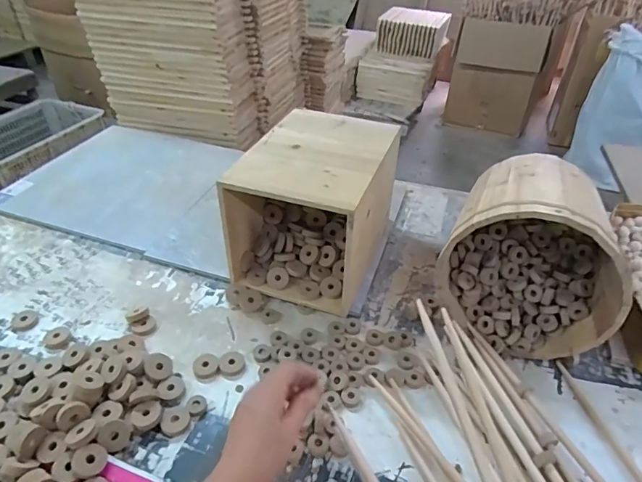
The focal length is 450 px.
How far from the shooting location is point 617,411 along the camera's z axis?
565 mm

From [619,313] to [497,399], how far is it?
181 mm

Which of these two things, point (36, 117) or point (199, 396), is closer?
point (199, 396)

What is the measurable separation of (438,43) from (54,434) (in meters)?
2.524

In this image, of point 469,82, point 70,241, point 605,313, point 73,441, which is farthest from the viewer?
point 469,82

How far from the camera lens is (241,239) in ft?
2.323

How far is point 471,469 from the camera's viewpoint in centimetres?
49.9

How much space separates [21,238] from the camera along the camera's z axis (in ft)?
2.670

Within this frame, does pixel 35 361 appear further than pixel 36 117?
No

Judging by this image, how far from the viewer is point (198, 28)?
3.424 feet

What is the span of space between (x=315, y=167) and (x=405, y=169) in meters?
1.573

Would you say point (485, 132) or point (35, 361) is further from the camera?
point (485, 132)

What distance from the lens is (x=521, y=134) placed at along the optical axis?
2416 millimetres

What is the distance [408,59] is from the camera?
2.451m

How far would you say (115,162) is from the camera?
0.989 m

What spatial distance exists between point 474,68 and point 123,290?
2.154m

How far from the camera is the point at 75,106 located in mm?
2085

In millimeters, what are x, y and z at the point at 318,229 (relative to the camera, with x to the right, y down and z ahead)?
(-5, -19, 749)

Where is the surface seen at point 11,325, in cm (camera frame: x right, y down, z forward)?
(-45.8, 12.5, 66.0)

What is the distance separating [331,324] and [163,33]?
83.4 cm

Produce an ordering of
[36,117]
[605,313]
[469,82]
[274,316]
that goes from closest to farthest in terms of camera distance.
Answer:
[605,313] < [274,316] < [36,117] < [469,82]

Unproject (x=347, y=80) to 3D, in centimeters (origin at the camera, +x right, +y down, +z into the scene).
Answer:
(14.7, -87.6, 244.1)

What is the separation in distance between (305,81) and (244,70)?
50.2cm
